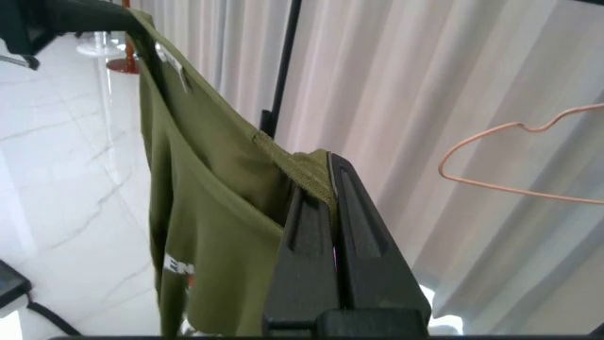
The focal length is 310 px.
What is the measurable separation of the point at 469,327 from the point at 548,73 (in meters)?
0.942

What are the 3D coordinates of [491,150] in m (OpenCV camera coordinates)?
(0.647, -0.066, 1.020)

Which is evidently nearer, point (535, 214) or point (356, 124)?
point (535, 214)

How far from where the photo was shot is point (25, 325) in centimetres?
90.3

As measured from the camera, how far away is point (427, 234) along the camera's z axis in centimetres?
125.9

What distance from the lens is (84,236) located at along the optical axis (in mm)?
1233

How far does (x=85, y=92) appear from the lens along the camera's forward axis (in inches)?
89.81

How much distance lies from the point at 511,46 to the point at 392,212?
74.6 centimetres

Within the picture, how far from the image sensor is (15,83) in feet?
7.196

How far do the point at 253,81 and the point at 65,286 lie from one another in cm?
130.3

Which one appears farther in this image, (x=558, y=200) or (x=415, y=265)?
(x=415, y=265)

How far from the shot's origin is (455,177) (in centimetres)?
111.3

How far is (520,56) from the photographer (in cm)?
90.2

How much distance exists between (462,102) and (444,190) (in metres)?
0.334

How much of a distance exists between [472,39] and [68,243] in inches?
65.00

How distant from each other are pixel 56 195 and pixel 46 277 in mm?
485

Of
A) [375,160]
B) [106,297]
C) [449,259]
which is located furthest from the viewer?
[375,160]

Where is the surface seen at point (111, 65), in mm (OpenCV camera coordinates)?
(-1702, -951, 2761)

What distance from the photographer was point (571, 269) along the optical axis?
0.916m

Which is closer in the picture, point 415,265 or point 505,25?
point 505,25

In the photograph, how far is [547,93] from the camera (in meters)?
0.872

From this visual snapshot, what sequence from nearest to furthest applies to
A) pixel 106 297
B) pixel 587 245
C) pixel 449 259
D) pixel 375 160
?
pixel 587 245
pixel 106 297
pixel 449 259
pixel 375 160

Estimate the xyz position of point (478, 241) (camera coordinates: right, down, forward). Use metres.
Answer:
(0.650, 0.258, 1.100)
